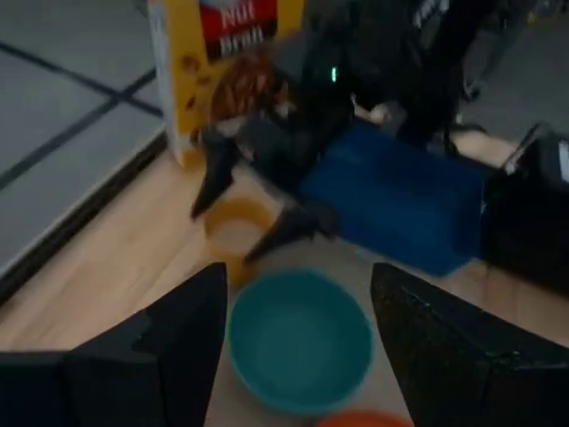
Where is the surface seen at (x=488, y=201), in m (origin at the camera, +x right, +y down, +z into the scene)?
(0.301, -0.018, 0.573)

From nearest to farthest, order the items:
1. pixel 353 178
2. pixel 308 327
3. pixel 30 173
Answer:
pixel 308 327 → pixel 353 178 → pixel 30 173

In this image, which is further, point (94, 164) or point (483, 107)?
point (483, 107)

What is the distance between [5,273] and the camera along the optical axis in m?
0.435

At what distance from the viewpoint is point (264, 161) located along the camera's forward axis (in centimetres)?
39.2

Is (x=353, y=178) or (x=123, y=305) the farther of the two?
(x=353, y=178)

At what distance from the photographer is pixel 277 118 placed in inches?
14.03

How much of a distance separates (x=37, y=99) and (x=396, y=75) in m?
2.207

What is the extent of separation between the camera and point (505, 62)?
2.897m

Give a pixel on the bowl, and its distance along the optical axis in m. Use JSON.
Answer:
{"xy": [298, 338], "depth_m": 0.442}

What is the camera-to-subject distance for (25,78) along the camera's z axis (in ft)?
6.877

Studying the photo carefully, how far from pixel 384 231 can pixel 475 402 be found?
1.533 feet

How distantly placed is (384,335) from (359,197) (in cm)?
53.1

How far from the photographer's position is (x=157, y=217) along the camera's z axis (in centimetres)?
54.1

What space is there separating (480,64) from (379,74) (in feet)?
9.351

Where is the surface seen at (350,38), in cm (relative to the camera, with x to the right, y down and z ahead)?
(6.1, -16.2, 35.9)

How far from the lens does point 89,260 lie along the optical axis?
1.577ft

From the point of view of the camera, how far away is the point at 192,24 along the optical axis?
45.4cm
